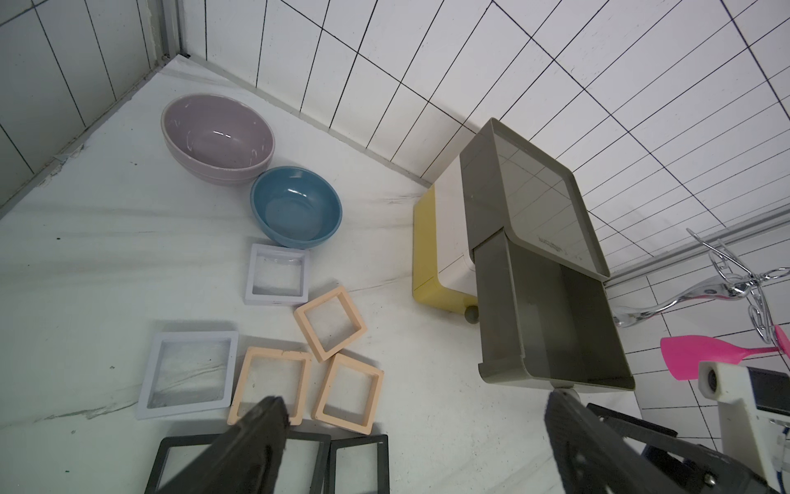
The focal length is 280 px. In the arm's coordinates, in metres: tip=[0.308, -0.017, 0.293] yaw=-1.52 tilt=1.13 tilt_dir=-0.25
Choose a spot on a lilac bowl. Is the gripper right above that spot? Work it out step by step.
Lilac bowl: pixel (218, 136)
Going straight down, the gripper lands at: (266, 427)
Offset right in the picture ≈ -0.149 m
Offset up in the picture ≈ 0.324 m
Picture right, in the arm's axes = (cos(yaw), sin(yaw)) = (cos(-1.52), sin(-1.52)) = (0.051, -0.999)
Picture up, in the arm's axes = (-sin(yaw), cos(yaw)) = (0.999, 0.051)
Move = offset right × picture right + offset up × picture up = -0.149 × (0.051, -0.999) + 0.324 × (0.999, 0.051) = (0.316, 0.165) m
Target = tip + move = (0.308, -0.017) + (0.316, 0.165) = (0.624, 0.148) m
Distance to move = √(0.316² + 0.165²) = 0.356 m
Lined up (within 0.02 m)? 0.356 ≥ 0.02, so no
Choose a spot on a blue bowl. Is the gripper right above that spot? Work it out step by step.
Blue bowl: pixel (297, 210)
Going straight down, the gripper lands at: (266, 427)
Offset right in the picture ≈ -0.024 m, ignoring height (the point only appears right of the landing spot because of the viewpoint)
Offset up in the picture ≈ 0.260 m
Picture right, in the arm's axes = (cos(yaw), sin(yaw)) = (cos(-1.52), sin(-1.52)) = (0.051, -0.999)
Picture up, in the arm's axes = (-sin(yaw), cos(yaw)) = (0.999, 0.051)
Move = offset right × picture right + offset up × picture up = -0.024 × (0.051, -0.999) + 0.260 × (0.999, 0.051) = (0.259, 0.037) m
Target = tip + move = (0.308, -0.017) + (0.259, 0.037) = (0.567, 0.020) m
Distance to move = √(0.259² + 0.037²) = 0.262 m
Lined up (within 0.02 m)? 0.262 ≥ 0.02, so no
